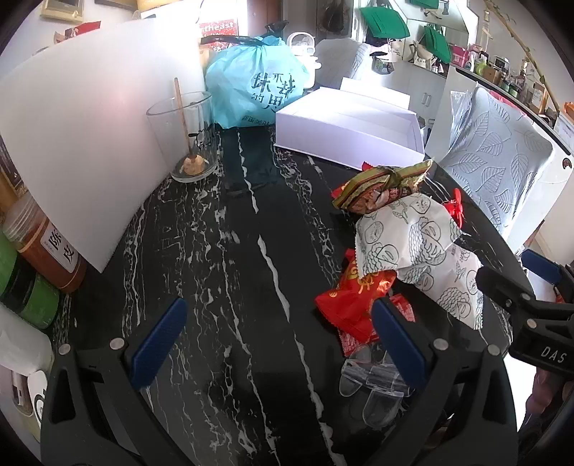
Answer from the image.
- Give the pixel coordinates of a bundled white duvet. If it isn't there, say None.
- None
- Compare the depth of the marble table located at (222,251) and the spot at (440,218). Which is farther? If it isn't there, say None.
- The marble table located at (222,251).
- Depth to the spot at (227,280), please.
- About 19.2 cm.
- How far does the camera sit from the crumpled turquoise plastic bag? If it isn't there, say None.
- About 30.4 cm.
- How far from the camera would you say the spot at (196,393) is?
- About 12.6 cm.
